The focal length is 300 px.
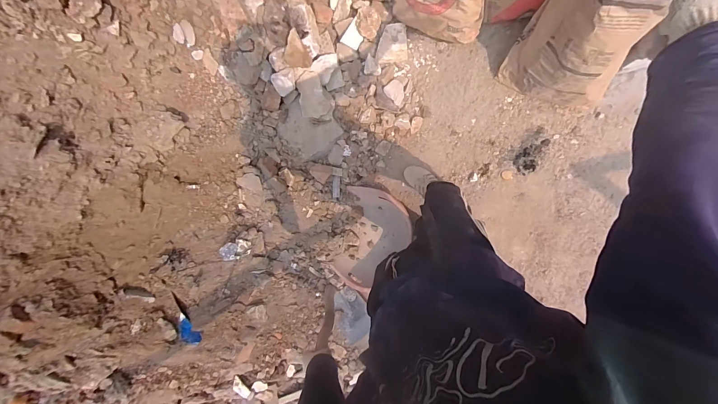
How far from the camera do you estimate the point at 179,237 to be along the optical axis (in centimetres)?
135.9

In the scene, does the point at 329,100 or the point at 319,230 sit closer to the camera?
the point at 329,100

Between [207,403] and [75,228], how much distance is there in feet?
3.38

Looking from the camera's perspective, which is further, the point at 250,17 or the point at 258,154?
the point at 258,154

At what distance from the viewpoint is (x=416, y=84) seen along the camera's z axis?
1.34m

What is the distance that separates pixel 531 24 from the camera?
1.07 m

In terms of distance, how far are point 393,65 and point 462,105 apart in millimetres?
349

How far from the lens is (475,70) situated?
1282 mm

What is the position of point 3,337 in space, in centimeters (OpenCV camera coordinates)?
(-126.0, 47.9, 107.4)

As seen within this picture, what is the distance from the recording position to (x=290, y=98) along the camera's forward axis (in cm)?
138.0

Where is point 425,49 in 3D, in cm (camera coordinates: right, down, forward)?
(29.1, -67.3, 133.3)

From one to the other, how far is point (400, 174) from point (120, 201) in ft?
3.93

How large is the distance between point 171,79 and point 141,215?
63.5 cm

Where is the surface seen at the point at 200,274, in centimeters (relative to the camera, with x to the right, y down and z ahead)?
(-72.1, 32.7, 137.6)

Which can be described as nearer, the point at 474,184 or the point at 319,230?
the point at 474,184

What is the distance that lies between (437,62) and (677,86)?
107.9cm

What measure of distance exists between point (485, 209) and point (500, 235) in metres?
0.13

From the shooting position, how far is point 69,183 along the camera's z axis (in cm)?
115.7

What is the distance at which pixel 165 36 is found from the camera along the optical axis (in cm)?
133.3

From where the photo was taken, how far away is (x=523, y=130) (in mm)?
1264

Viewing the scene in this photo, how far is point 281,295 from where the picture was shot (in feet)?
4.91
